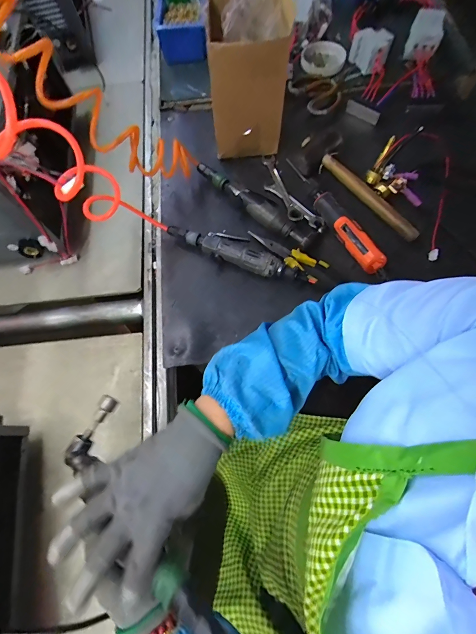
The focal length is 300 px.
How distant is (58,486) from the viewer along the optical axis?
0.458 meters

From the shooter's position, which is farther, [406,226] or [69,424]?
[406,226]

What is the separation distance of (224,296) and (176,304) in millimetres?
90

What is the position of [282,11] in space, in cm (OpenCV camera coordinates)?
(7.7, -52.6, 51.5)

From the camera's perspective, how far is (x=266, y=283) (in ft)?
1.798

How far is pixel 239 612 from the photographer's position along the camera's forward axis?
19.01 inches

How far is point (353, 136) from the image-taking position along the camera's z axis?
0.715 meters

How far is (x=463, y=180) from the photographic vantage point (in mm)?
617

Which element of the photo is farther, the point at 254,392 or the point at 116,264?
the point at 116,264

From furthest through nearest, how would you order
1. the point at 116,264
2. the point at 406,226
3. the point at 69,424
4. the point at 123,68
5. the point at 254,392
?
1. the point at 123,68
2. the point at 116,264
3. the point at 406,226
4. the point at 69,424
5. the point at 254,392

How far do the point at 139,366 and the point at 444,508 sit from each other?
453 millimetres

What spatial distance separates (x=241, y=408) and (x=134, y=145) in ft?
1.579

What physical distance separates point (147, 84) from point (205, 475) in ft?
3.070

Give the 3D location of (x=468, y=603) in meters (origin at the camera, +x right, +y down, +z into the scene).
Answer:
(0.124, 0.154, 0.162)

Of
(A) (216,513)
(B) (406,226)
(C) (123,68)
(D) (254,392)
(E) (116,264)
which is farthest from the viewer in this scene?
(C) (123,68)

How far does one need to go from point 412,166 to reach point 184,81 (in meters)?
0.580

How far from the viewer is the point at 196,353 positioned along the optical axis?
1.679 ft

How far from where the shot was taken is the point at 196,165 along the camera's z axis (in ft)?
2.066

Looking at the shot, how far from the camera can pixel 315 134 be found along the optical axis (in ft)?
2.064

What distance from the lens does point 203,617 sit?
0.754 feet

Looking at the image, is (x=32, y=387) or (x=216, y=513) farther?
(x=216, y=513)

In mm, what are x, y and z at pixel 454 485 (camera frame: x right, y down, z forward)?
(143, 111, 199)

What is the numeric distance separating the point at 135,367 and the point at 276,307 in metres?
0.267
